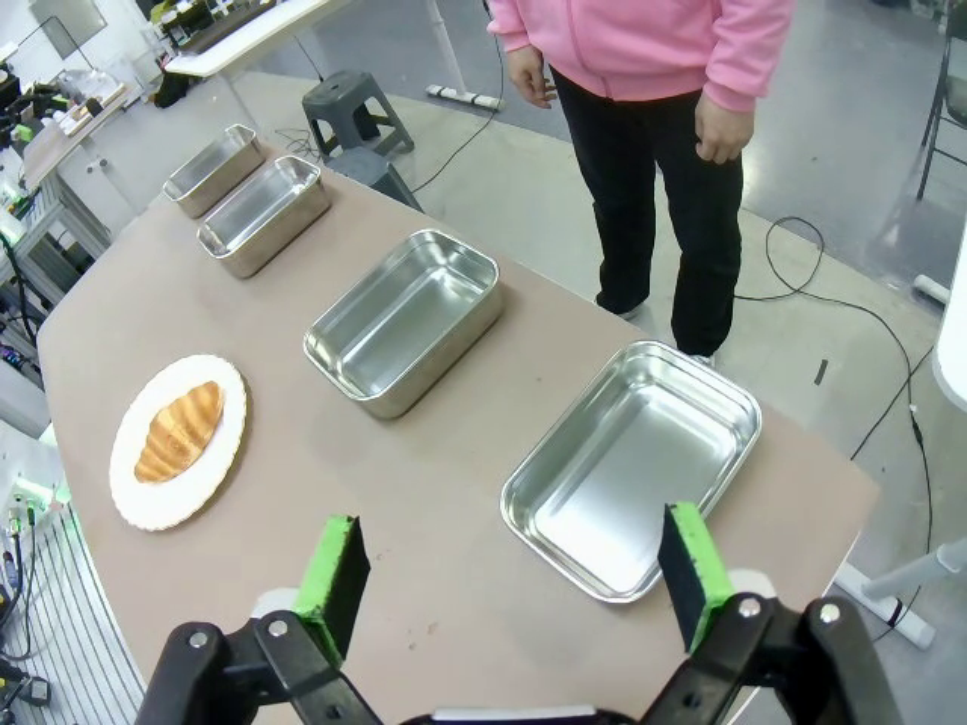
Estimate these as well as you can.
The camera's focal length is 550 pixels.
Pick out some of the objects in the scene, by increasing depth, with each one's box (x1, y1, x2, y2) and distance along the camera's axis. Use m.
1. rectangular metal tray: [502, 341, 762, 603]; 0.434 m
2. white plate: [109, 355, 246, 530]; 0.505 m
3. croissant: [134, 381, 224, 483]; 0.529 m
4. rectangular metal tray: [304, 230, 503, 418]; 0.556 m
5. rectangular metal tray: [198, 156, 331, 278]; 0.758 m
6. rectangular metal tray: [163, 124, 264, 219]; 0.791 m
7. gray plastic stool: [326, 148, 423, 211]; 1.554 m
8. gray plastic stool: [302, 71, 414, 159]; 1.895 m

